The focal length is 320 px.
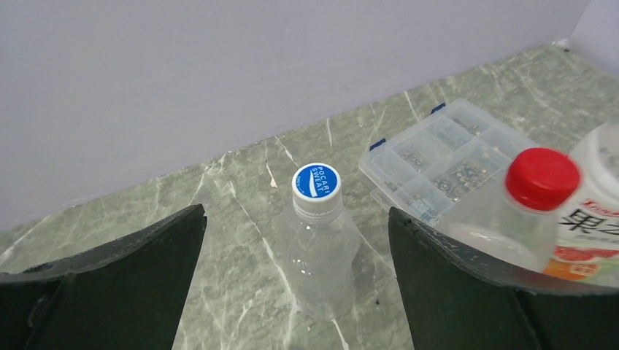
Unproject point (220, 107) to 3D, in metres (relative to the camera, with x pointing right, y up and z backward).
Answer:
(-0.123, 0.098, -0.442)

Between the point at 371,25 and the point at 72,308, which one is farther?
the point at 371,25

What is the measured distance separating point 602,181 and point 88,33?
1.555 feet

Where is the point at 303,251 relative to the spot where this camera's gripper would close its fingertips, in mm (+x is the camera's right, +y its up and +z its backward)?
(2, -35, -72)

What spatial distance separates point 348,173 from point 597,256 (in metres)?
0.277

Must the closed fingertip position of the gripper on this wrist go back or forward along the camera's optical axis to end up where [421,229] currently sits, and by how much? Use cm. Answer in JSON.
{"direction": "back", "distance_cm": 3.7}

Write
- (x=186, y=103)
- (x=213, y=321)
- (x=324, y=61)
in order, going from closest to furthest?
(x=213, y=321) → (x=186, y=103) → (x=324, y=61)

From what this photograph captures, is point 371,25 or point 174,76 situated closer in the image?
point 174,76

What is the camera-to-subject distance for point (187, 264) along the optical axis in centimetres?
12.9

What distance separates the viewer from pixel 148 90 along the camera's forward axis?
387mm

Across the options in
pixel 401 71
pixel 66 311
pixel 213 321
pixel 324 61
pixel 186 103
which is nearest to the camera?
pixel 66 311

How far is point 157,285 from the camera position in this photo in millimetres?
103

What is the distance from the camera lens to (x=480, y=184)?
0.411 meters

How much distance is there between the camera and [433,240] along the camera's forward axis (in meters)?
0.101

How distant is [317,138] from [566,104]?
1.334 ft

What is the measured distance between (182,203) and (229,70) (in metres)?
0.197

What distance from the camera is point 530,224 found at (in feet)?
0.600

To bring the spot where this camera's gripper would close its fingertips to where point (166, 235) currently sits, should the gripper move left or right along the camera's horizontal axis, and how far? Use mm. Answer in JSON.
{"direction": "left", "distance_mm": 43}

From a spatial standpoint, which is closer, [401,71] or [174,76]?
[174,76]

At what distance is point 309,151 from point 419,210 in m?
0.191

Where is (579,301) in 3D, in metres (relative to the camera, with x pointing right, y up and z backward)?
(0.039, -0.018, -0.045)

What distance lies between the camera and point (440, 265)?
0.295ft

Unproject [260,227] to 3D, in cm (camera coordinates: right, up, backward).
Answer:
(-6.4, -6.6, -41.5)

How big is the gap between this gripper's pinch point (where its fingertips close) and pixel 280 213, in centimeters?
27.8

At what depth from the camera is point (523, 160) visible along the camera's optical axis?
167 mm

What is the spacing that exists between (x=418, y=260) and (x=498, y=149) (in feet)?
1.244

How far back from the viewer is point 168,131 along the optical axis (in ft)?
1.440
